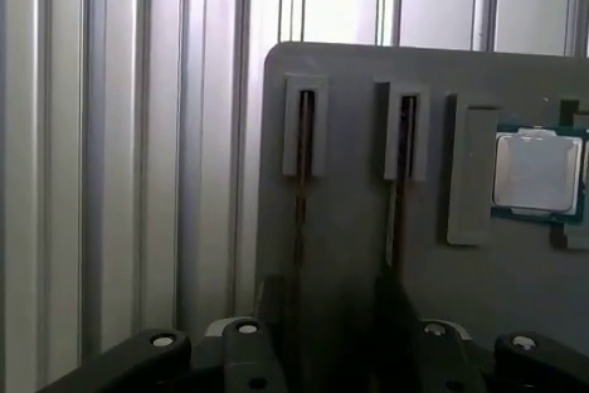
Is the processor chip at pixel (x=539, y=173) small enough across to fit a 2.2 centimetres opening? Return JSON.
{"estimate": false}
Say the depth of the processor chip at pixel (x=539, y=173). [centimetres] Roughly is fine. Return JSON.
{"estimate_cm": 19}
